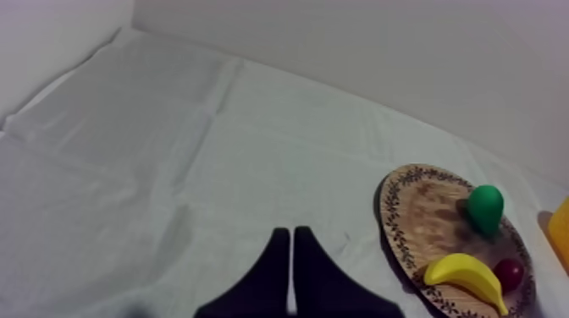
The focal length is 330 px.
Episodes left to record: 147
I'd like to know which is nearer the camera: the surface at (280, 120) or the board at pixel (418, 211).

The board at pixel (418, 211).

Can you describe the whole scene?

A surface covered with a creased white cloth stands against plain pale walls. On the right, a round brown plate with a dark leafy pattern around its rim holds a yellow banana-shaped item, a green rounded item and a dark red round one. A yellow-orange object is cut off at the right edge, and dark gripper fingers show at the bottom.

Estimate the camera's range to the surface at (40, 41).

367 mm.

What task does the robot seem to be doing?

Possibly picking or placing toy-like food; it isn't certain.

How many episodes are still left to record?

147 episodes

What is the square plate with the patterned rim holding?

The plate is round; it holds yellow, green and dark red items.

